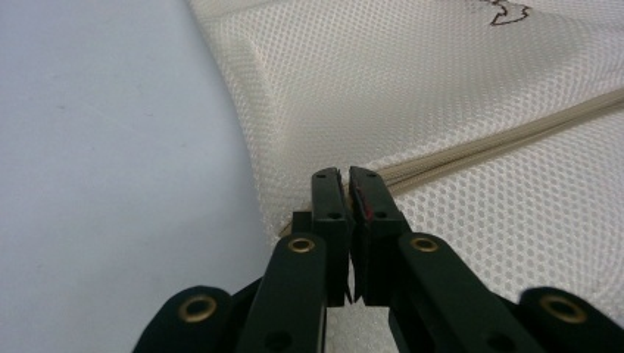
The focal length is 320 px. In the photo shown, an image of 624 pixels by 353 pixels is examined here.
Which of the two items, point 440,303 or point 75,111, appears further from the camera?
point 75,111

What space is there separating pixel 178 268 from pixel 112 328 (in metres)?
0.039

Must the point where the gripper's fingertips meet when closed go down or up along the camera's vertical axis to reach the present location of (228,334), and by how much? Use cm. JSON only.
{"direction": "down", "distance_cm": 2.1}

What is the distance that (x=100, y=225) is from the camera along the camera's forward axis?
0.568 feet

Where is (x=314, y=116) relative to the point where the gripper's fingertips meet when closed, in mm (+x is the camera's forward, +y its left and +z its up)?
(84, 8, 44)

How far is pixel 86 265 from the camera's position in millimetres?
164

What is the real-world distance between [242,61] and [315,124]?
0.066 m

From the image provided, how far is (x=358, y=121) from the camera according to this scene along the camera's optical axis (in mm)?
195

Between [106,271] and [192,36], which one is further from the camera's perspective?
[192,36]

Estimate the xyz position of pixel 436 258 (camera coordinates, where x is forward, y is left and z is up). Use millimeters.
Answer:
(68, -27, -18)

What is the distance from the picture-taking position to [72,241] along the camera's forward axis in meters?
0.168

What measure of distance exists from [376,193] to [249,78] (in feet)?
0.466

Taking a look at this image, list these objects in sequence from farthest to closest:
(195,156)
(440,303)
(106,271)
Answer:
(195,156) → (106,271) → (440,303)

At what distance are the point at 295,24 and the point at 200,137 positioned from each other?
0.103 meters

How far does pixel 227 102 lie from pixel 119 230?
102mm

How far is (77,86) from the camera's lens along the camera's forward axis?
20.8cm

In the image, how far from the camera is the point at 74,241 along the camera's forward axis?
168 millimetres

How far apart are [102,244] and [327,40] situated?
7.43 inches

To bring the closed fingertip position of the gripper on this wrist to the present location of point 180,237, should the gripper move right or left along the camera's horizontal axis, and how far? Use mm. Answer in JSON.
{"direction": "left", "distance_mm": 82}

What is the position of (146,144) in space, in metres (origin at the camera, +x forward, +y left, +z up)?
(0.196, 0.102, 0.020)

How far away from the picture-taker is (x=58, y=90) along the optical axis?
205mm

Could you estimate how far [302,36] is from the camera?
0.728 feet

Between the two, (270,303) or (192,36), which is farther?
(192,36)

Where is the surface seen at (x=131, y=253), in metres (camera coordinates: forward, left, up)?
(0.169, 0.096, -0.041)

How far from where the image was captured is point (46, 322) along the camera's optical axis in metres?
0.152

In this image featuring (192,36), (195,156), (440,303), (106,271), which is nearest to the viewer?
(440,303)

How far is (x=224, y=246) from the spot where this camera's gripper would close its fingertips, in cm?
9.1
